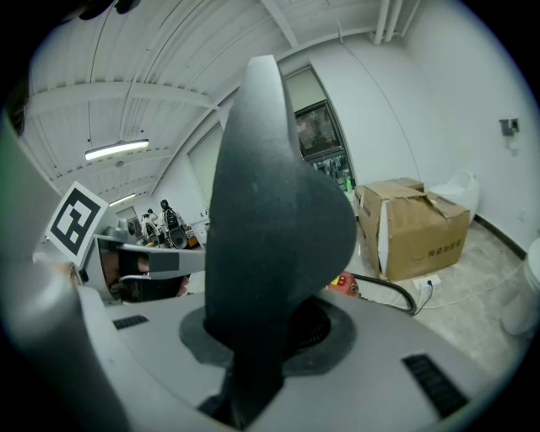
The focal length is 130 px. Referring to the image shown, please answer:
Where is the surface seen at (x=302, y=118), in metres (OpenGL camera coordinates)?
(0.504, 1.570, -1.696)

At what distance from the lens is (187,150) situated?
2.68m

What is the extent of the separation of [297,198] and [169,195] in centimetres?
512.2

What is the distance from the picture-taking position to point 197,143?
8.492 ft

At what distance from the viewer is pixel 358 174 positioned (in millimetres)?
1441

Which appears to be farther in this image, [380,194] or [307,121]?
[307,121]

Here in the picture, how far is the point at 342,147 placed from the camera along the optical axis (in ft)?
5.34

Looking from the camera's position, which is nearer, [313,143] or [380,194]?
[380,194]

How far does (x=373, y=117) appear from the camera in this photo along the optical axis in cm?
107.6

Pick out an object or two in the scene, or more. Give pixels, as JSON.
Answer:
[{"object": "nozzle", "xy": [270, 211]}]

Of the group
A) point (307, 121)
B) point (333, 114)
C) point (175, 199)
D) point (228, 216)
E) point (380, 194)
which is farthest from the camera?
point (175, 199)

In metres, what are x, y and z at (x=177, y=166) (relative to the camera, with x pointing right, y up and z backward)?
(-2.625, 1.427, -2.982)

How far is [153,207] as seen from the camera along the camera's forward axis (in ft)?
15.83

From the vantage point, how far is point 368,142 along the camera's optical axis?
4.038ft

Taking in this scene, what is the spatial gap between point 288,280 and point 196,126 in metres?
3.23

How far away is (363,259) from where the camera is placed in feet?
3.42

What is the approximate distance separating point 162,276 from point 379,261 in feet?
3.66

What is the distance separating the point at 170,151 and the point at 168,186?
4.660 feet
